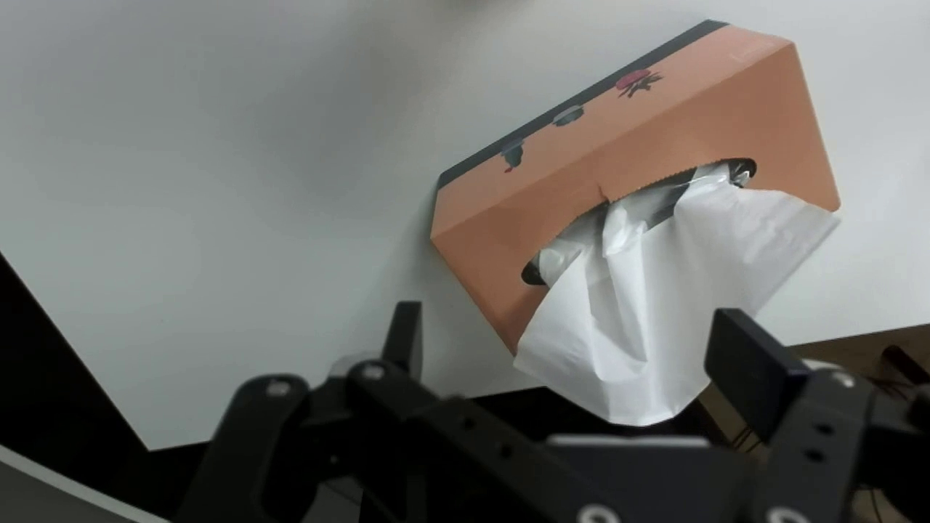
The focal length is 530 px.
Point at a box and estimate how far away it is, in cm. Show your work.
Pixel: (705, 104)
Endpoints: (445, 260), (810, 97)
Size in the image = √((810 − 445)² + (260 − 97)²) = 400 px
True size ≈ 23.6 cm
Depth = focal length × true size / size in the image = 530 × 23.6 / 400 = 31.3 cm
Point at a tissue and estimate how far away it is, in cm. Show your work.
Pixel: (692, 248)
Endpoints: (561, 394), (732, 183)
Size in the image = √((732 − 561)² + (394 − 183)²) = 272 px
True size ≈ 16.1 cm
Depth = focal length × true size / size in the image = 530 × 16.1 / 272 = 31.4 cm
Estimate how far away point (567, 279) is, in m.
0.31
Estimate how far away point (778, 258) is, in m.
0.24
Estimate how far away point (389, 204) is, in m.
0.48
